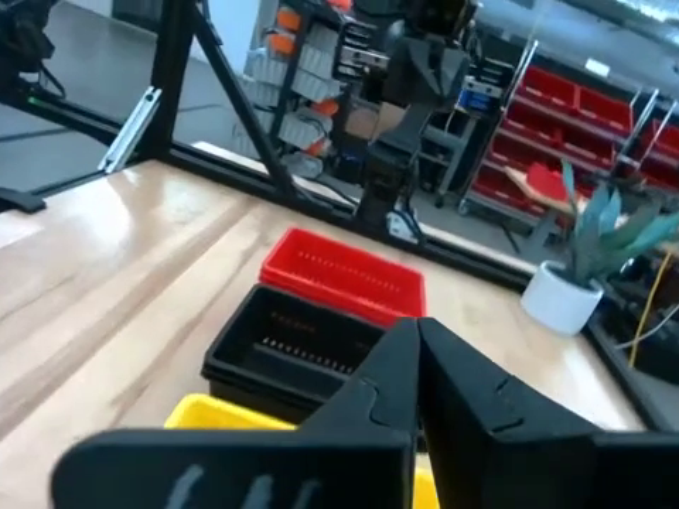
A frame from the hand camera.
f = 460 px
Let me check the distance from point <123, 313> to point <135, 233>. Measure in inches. Approximately 5.7 in.
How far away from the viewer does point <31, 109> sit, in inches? Roughly 28.7 in from the viewpoint.
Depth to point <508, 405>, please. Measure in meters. Depth: 0.062 m.
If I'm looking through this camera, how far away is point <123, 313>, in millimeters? Approximately 392 mm.
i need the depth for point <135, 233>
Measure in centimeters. It's about 51.1 cm away.
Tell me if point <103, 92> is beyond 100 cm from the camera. Yep.
